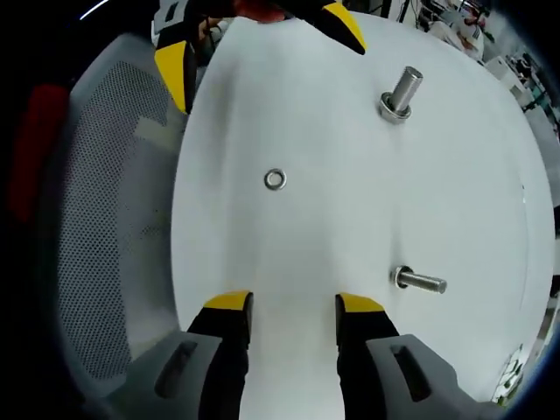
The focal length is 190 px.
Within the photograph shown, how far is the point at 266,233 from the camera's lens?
0.15m

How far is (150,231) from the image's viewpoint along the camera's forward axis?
7.41 inches

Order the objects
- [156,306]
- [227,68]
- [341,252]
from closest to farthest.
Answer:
[341,252] → [156,306] → [227,68]

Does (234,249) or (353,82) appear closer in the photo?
(234,249)

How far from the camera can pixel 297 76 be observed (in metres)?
0.18

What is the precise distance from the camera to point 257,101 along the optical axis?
0.18m

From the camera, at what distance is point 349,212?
149mm

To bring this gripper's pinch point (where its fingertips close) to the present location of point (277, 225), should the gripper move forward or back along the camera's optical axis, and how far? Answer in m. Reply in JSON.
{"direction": "forward", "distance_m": 0.027}

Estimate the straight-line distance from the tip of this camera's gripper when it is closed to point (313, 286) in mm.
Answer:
24

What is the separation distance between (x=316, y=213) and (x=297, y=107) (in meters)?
0.11

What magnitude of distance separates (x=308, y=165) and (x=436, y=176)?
0.455 ft

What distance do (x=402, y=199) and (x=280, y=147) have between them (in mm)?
123

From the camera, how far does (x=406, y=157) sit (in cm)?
15.2

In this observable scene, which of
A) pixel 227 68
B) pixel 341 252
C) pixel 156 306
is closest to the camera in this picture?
pixel 341 252

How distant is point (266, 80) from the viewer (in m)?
0.18

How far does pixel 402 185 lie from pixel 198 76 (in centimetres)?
31.1

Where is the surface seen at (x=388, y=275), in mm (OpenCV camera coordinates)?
(87, 52, 136)

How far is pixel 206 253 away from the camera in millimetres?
155

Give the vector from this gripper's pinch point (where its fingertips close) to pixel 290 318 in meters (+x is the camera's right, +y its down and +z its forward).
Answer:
(-0.001, 0.026, 0.013)

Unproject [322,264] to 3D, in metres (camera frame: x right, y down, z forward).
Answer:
(0.029, 0.041, 0.144)

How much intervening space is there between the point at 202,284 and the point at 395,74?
0.35 metres

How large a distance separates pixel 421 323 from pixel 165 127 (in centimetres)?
39.5

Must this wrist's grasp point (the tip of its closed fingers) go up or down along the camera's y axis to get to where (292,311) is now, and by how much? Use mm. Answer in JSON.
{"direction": "down", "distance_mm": 19}

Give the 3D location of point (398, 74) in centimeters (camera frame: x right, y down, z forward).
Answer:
(16.1, -20.0, 17.2)

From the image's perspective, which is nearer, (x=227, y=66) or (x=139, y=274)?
(x=139, y=274)

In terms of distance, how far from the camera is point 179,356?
0.04m
